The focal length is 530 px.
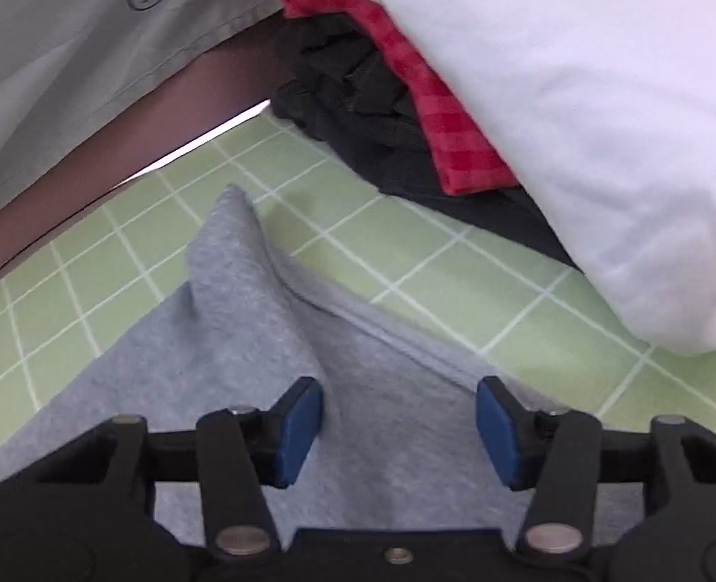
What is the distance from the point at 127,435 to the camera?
0.279 ft

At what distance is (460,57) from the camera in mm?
160

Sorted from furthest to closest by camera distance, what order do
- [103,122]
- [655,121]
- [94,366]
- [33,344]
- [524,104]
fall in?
[103,122] → [33,344] → [94,366] → [524,104] → [655,121]

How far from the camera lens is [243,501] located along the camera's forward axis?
68 mm

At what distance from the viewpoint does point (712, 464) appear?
0.071 metres

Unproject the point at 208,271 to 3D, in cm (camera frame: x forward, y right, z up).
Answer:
(20.1, -5.8, 0.7)

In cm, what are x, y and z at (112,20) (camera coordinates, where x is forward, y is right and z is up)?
(24.4, -14.0, 14.6)

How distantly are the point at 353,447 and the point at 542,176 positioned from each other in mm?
106

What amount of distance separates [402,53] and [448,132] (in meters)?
0.040

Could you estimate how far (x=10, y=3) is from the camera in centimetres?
19.1

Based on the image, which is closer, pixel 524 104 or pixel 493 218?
pixel 524 104

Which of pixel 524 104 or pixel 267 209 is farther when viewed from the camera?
pixel 267 209

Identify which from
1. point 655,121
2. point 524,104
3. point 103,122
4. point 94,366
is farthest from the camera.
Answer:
point 103,122

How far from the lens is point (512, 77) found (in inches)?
5.89

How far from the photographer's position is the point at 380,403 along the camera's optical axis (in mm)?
178

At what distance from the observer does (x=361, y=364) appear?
189mm

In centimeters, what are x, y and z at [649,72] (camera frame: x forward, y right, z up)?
(12.9, 8.5, 6.4)

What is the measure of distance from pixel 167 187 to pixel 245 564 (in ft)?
0.872

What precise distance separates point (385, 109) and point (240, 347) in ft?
0.435

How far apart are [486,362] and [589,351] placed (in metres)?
0.038

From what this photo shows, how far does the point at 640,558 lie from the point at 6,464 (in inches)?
7.80

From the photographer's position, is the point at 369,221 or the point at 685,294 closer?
the point at 685,294

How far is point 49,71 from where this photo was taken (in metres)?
0.231
